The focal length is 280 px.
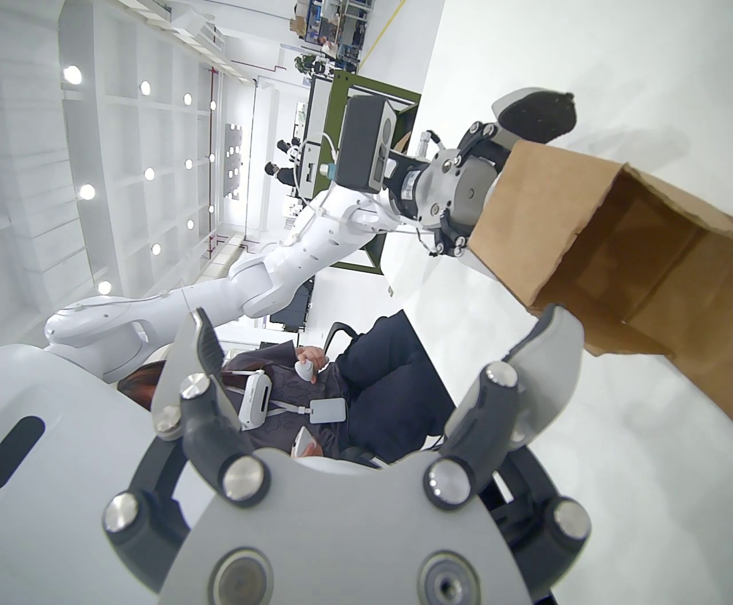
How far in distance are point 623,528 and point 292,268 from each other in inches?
17.58

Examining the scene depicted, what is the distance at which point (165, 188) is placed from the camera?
5001 mm

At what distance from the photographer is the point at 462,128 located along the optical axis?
38.3 centimetres

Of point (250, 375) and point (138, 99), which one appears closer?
point (250, 375)

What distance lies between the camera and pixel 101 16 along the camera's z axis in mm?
3097

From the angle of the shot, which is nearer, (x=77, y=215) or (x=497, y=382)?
(x=497, y=382)

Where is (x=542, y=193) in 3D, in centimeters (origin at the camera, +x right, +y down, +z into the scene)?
(10.5, -5.5, 14.8)

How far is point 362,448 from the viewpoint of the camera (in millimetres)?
716

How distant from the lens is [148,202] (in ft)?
15.296

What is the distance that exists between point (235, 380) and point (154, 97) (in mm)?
5800

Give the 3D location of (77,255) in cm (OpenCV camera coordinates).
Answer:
(-383.3, -47.9, 357.8)

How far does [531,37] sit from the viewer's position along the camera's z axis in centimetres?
25.8

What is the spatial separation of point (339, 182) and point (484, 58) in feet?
1.023

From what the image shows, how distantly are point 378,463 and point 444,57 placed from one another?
87.9 centimetres

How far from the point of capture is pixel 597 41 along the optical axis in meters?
0.188

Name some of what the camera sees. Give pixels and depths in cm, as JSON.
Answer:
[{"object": "carton", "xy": [550, 213], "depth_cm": 14.2}]

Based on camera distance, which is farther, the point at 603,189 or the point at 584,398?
the point at 584,398

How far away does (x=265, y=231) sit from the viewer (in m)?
6.226
